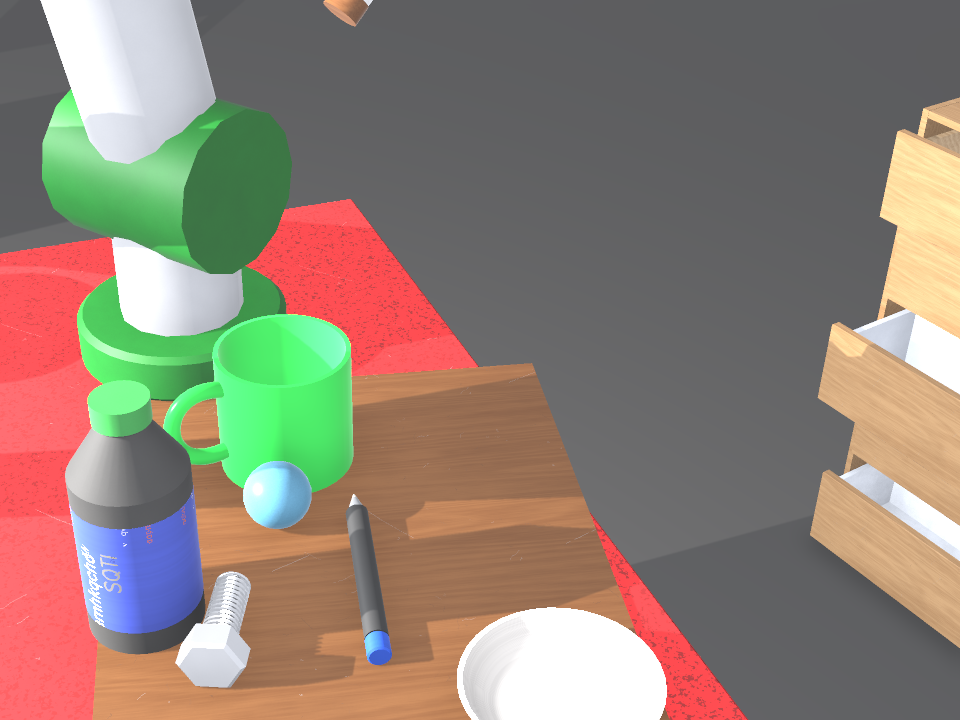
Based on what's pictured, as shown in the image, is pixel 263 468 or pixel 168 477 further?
pixel 263 468

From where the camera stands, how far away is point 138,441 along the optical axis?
26.78 inches

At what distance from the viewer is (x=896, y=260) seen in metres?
1.771

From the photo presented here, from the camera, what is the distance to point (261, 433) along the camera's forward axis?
82.1cm

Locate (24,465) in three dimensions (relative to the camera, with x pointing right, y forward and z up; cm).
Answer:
(-28.5, 86.8, -6.6)

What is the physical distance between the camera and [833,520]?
1933mm

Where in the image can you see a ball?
(277, 494)

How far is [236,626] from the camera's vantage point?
72.4 centimetres

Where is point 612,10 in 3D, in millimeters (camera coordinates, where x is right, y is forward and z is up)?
(372, 3902, 982)

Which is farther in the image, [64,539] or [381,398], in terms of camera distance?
[381,398]

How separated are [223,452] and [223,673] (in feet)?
0.576

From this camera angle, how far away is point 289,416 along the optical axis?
2.670ft

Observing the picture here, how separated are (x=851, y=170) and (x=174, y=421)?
249.3 cm

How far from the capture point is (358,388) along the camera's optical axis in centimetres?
94.6

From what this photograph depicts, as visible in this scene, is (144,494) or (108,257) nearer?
(144,494)

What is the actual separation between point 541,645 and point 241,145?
0.365 meters

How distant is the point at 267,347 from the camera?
0.878 meters

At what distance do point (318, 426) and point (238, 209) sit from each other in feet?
0.526

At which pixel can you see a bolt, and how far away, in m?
(218,636), 0.700 m
